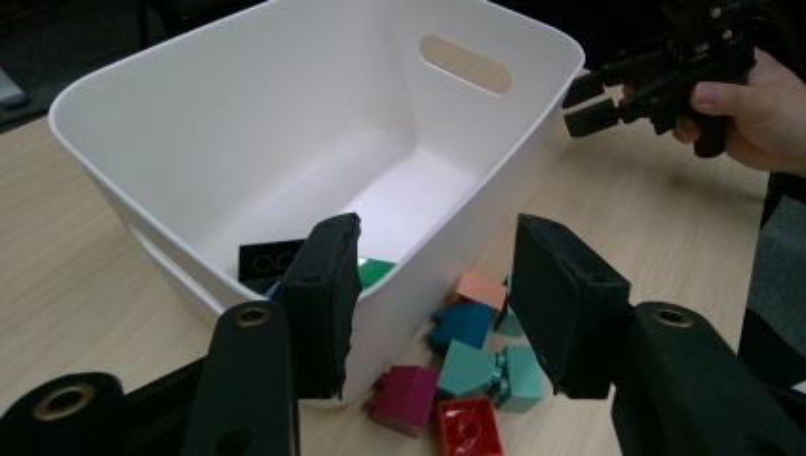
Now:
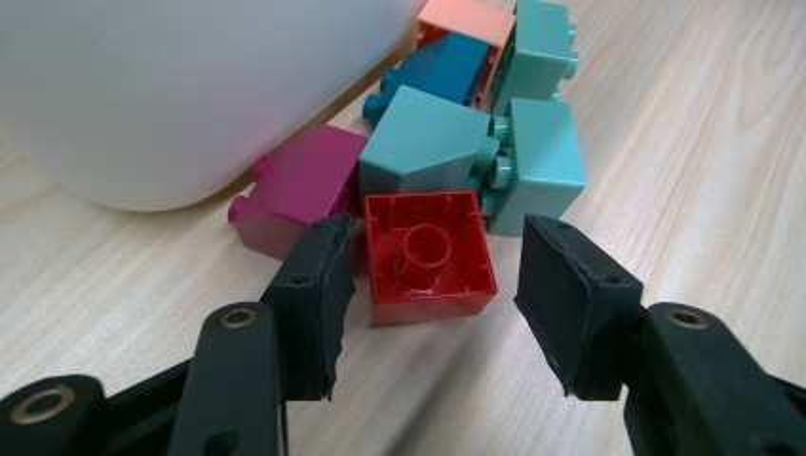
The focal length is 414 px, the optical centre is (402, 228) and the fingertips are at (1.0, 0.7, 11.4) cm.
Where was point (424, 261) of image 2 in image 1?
[468, 437]
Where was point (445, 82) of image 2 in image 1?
[474, 336]
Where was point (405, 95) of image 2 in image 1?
[456, 347]
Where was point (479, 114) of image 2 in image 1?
[491, 356]
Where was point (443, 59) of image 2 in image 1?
[471, 320]
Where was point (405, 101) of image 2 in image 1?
[456, 351]
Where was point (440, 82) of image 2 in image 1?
[471, 336]
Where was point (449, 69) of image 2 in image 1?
[474, 325]
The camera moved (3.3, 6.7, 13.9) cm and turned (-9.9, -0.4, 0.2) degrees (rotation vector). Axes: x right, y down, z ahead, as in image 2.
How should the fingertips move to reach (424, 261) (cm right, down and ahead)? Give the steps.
Match in image 1: (468, 437)
Lens distortion: small
Without the rotation = (468, 437) rotated by (9.9, 0.4, -0.2) degrees = (467, 354)
Parallax in y = 354 − 261 = 93 px
Pixels from centre = 354 − 228 = 126 px
Depth = (focal length × move down − pixels from centre × move ahead) ÷ parallax = (414 × 6.7 − 126 × 13.9) ÷ 93 = (2773.8 − 1751.4) ÷ 93 = 1022.4 ÷ 93 = 11.0 cm
Right of the camera = (x − centre x) × depth ÷ focal length = (424 − 402) × 11.0 ÷ 414 = 0.6 cm
Down from the camera = (y − centre y) × depth ÷ focal length = (261 − 228) × 11.0 ÷ 414 = 0.9 cm
From the fingertips = (right, down, depth) − fingertips = (0.6, 0.9, 11.0) − (1.0, 0.7, 11.4) = (-0.4, 0.2, -0.4) cm
Between the fingers? yes
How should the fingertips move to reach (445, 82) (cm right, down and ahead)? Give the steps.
Match in image 1: (474, 336)
Lens distortion: small
Without the rotation = (474, 336) rotated by (9.9, 0.4, -0.2) degrees = (475, 262)
Parallax in y = 262 − 82 = 180 px
Pixels from centre = 262 − 228 = 34 px
Depth = (focal length × move down − pixels from centre × move ahead) ÷ parallax = (414 × 6.7 − 34 × 13.9) ÷ 180 = (2773.8 − 472.6) ÷ 180 = 2301.2 ÷ 180 = 12.8 cm
Right of the camera = (x − centre x) × depth ÷ focal length = (445 − 402) × 12.8 ÷ 414 = 1.3 cm
Down from the camera = (y − centre y) × depth ÷ focal length = (82 − 228) × 12.8 ÷ 414 = -4.5 cm
From the fingertips = (right, down, depth) − fingertips = (1.3, -4.5, 12.8) − (1.0, 0.7, 11.4) = (0.3, -5.2, 1.4) cm
Between the fingers? no
